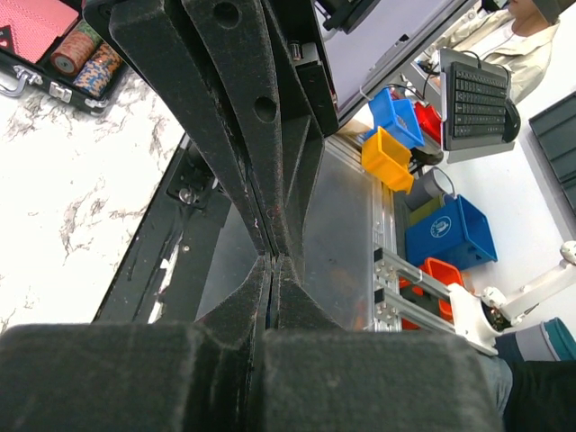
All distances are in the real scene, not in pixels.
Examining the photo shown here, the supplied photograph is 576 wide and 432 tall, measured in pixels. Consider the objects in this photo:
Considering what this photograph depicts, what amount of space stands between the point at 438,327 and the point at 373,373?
0.91 meters

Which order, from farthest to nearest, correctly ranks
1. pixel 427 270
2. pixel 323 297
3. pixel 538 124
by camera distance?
pixel 538 124, pixel 427 270, pixel 323 297

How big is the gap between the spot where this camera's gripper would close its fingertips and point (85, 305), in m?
0.40

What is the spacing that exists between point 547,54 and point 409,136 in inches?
30.62

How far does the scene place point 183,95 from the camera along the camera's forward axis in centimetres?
12.6

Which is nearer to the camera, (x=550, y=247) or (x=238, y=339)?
(x=238, y=339)

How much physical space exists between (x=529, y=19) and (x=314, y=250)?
52.02 inches

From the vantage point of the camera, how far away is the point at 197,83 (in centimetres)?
12.2

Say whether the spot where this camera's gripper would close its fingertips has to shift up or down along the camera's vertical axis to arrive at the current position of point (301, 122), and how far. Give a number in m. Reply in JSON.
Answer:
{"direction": "up", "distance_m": 0.064}

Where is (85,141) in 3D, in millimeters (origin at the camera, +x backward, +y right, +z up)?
(-541, -318, 122)

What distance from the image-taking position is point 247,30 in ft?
0.35

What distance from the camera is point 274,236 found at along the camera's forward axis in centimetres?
14.9

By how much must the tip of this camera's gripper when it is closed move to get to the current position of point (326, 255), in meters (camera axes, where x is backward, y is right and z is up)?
(-0.608, 0.083, -0.056)

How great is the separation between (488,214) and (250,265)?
232.7 cm

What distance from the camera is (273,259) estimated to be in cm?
14.1

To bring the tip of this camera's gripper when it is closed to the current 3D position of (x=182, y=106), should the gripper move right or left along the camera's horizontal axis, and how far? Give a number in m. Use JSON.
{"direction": "left", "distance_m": 0.033}

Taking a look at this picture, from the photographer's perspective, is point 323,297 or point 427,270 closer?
point 323,297

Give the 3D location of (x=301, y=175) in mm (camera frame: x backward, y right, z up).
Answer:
(-179, 5, 23)

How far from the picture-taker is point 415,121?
44.86 inches

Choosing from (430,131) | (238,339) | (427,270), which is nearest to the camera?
(238,339)

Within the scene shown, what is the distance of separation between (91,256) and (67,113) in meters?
0.24

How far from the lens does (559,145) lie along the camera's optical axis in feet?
7.11

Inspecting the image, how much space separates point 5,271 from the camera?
409mm

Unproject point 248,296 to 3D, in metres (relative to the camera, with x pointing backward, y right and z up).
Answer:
(-0.099, -0.012, -0.021)

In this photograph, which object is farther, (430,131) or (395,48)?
(430,131)

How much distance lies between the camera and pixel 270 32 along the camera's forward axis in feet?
0.40

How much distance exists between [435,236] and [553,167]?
811 mm
